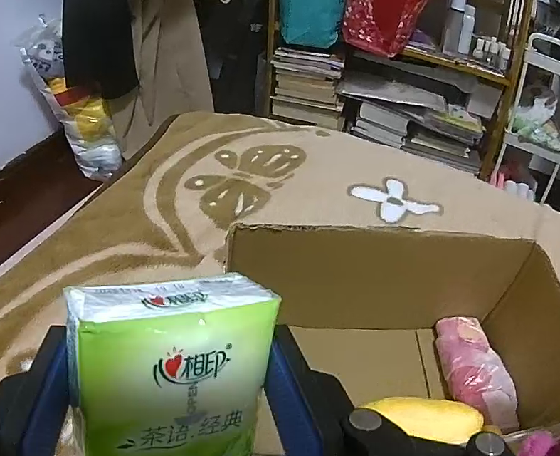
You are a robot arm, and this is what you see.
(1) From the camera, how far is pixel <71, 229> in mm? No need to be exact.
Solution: Its depth is about 436 mm.
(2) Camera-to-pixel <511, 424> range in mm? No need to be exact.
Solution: Roughly 278 mm.
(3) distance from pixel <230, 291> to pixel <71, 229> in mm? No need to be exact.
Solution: Somewhere around 386 mm.
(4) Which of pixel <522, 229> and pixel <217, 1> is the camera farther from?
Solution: Probably pixel <217, 1>.
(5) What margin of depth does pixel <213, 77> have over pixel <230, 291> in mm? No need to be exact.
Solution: by 1085 mm
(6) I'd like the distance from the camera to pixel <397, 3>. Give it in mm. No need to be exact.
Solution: Approximately 932 mm.
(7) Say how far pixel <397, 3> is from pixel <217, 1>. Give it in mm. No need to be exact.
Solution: It comes to 507 mm.
